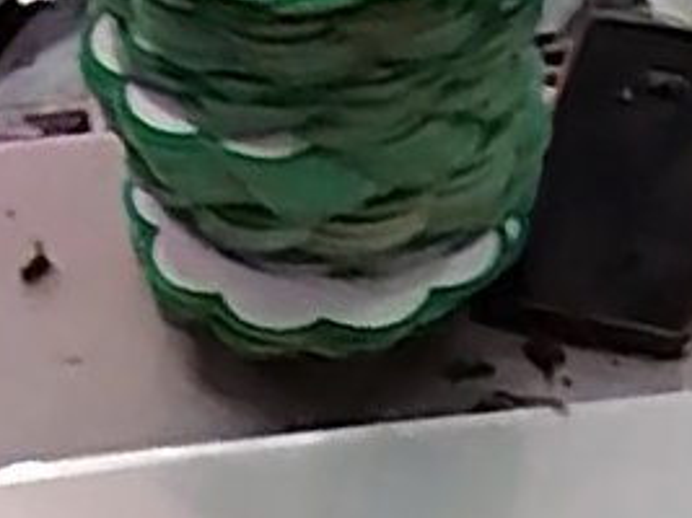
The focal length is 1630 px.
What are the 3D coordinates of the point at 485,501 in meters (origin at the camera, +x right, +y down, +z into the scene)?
(0.051, 0.088, 0.593)

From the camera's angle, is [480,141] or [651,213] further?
[651,213]

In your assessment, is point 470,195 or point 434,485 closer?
point 470,195

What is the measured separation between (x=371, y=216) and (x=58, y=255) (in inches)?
6.36

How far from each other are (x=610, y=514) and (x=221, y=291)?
6.43 inches

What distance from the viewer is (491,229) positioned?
54.1 centimetres

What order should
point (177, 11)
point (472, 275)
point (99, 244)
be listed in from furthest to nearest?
1. point (99, 244)
2. point (472, 275)
3. point (177, 11)

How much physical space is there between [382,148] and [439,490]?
0.153m

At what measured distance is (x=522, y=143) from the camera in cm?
53.6

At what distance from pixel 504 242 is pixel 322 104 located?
9.7 centimetres

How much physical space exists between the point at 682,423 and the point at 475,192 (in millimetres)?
109

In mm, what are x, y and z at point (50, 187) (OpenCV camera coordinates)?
(-116, -28, 640)

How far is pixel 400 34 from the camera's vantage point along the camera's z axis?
47.5 centimetres

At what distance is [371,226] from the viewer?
0.511 metres

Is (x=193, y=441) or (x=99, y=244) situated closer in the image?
(x=193, y=441)

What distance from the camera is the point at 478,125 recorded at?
511 mm

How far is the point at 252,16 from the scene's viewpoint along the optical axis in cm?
47.1

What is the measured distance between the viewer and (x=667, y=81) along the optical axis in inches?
25.40

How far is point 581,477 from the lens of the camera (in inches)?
22.52

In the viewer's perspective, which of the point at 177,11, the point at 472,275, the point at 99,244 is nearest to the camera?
the point at 177,11

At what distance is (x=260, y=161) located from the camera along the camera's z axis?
49.5 centimetres

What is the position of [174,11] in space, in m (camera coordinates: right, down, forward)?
(-0.050, -0.072, 0.478)
